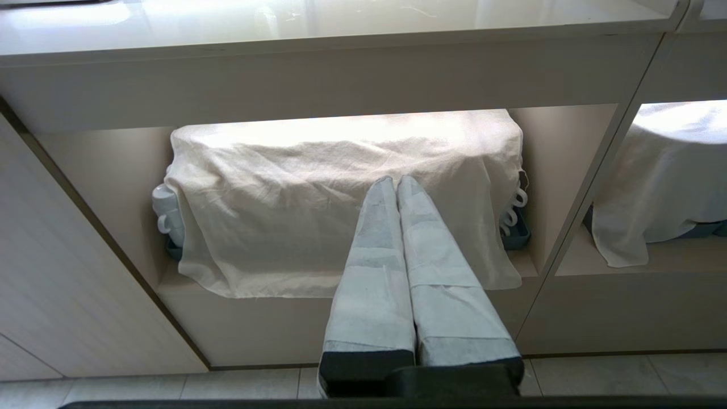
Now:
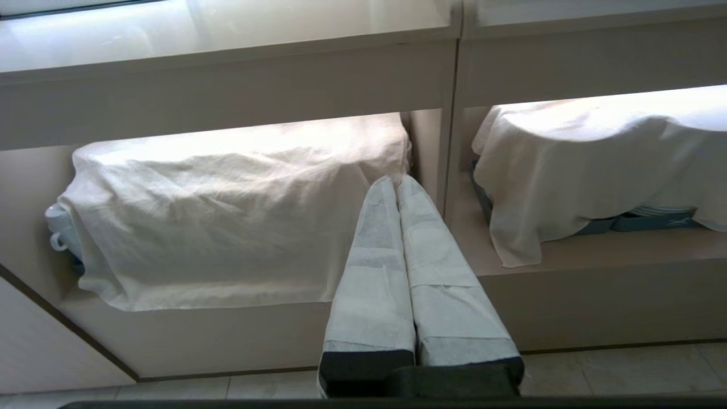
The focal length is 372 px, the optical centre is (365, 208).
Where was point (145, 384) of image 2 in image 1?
[213, 373]
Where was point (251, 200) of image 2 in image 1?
[366, 190]
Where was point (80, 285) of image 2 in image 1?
[180, 269]
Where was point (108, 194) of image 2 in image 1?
[214, 177]
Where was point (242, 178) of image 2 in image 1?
[354, 166]
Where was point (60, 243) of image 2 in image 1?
[165, 225]
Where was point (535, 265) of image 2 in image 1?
[641, 266]
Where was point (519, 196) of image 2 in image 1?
[630, 197]
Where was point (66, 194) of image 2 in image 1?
[171, 175]
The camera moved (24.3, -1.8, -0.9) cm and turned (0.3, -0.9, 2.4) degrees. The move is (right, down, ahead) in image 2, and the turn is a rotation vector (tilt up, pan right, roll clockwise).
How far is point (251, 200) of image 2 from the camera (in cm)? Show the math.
Match in image 1: (366, 190)
Lens distortion: small
Without the rotation = (366, 190) rotated by (-0.3, 0.9, -2.4) degrees = (371, 192)
Shift in x = 371 − 251 = 120 px
Pixels from centre = 371 − 365 = 6 px
Depth = (focal length × move right − pixels from centre × move ahead) ÷ shift = (372 × 24.3 − 6 × (-0.9)) ÷ 120 = (9039.6 − (-5.4)) ÷ 120 = 9045 ÷ 120 = 75.4 cm
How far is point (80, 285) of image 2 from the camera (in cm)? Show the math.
Match in image 1: (180, 269)
Lens distortion: small
Without the rotation = (180, 269) rotated by (-0.3, 0.9, -2.4) degrees = (190, 278)
Shift in x = 190 − 80 = 110 px
Pixels from centre = 190 − 365 = -175 px
Depth = (focal length × move right − pixels from centre × move ahead) ÷ shift = (372 × 24.3 − (-175) × (-0.9)) ÷ 110 = (9039.6 − 157.5) ÷ 110 = 8882.1 ÷ 110 = 80.7 cm
